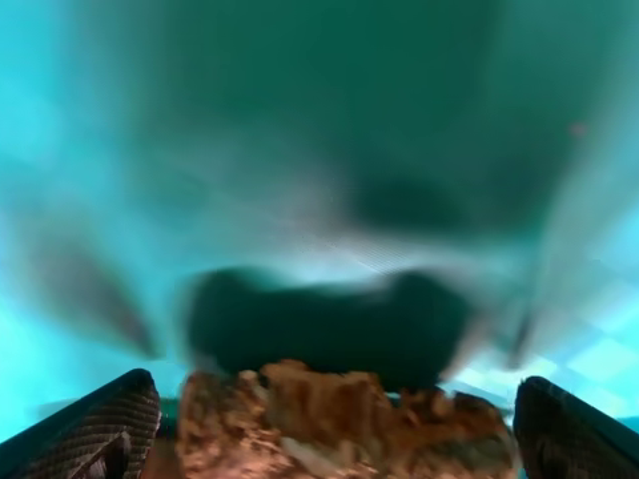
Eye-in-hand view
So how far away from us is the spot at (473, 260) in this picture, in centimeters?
8.4 centimeters
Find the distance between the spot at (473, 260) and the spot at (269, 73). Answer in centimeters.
5.1 centimeters
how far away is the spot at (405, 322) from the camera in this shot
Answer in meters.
0.095 meters
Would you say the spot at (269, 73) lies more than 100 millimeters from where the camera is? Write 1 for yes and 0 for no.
0
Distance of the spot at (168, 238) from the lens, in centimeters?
8.4 centimeters
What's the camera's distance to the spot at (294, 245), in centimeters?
8.4 centimeters
